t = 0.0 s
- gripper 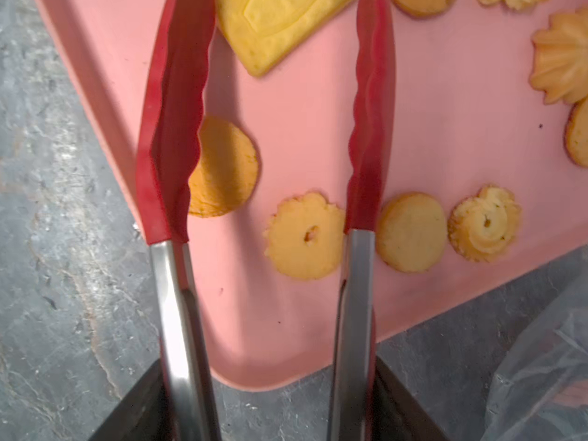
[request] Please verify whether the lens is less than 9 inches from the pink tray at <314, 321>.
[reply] Yes.
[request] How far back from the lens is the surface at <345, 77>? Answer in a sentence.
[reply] The estimated depth of the surface at <345, 77> from the camera is 5.6 inches.
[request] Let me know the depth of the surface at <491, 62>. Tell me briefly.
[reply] The surface at <491, 62> sits 6.2 inches from the camera.
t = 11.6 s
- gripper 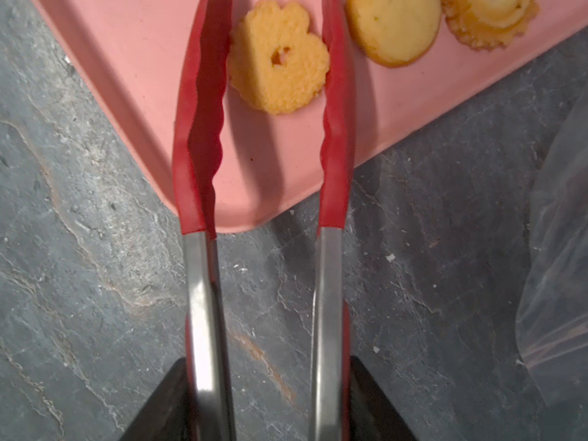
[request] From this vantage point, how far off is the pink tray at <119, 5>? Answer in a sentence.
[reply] Along the camera's viewing axis, the pink tray at <119, 5> is 4.6 inches out.
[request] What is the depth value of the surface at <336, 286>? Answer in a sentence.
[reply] In camera coordinates, the surface at <336, 286> has a depth of 3.4 inches.
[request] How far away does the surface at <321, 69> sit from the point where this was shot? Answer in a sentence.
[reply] Measured from the camera, the surface at <321, 69> is 5.1 inches away.
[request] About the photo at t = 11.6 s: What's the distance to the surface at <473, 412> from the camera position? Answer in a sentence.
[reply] Along the camera's viewing axis, the surface at <473, 412> is 8.5 inches out.
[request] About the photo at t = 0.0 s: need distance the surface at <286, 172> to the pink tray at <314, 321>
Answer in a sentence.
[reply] The direct distance between the surface at <286, 172> and the pink tray at <314, 321> works out to 3.0 inches.
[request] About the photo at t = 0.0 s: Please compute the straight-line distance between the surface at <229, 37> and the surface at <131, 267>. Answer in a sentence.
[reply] Measured point to point, the surface at <229, 37> and the surface at <131, 267> are 4.1 inches apart.
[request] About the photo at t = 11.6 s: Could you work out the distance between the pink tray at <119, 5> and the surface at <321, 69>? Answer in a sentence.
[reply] distance from the pink tray at <119, 5> to the surface at <321, 69> is roughly 3.3 inches
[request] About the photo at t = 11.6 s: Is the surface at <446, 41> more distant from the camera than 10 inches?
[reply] No.
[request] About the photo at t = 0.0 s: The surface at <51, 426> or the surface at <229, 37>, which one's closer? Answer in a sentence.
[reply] Of the surface at <229, 37> and the surface at <51, 426>, the shallower in depth is the surface at <229, 37>.
